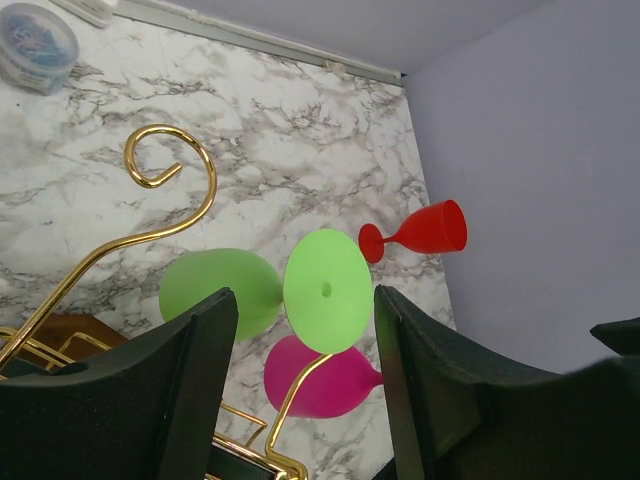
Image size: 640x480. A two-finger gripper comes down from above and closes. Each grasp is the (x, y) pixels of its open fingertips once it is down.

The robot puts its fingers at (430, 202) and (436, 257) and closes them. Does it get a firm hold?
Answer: Yes

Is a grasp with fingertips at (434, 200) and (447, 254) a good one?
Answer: Yes

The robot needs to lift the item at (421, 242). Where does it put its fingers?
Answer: [[426, 202], [437, 257]]

